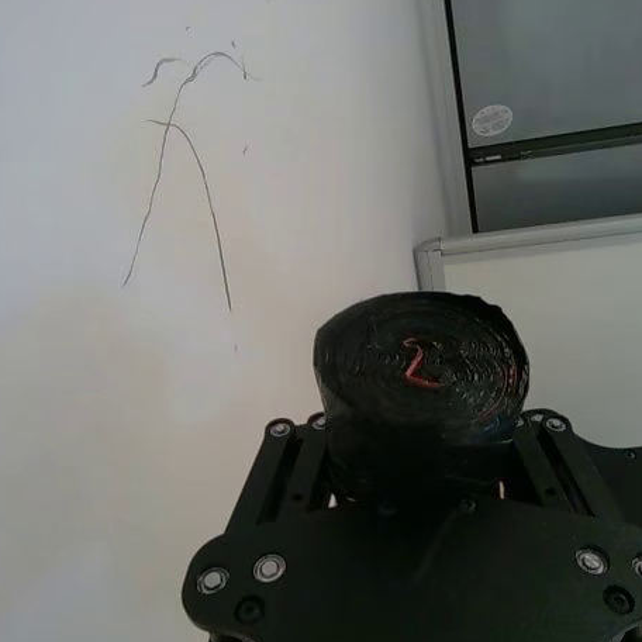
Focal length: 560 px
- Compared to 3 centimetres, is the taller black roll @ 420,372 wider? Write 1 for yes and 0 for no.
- 1
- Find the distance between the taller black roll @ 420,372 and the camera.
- roughly 0.128 metres
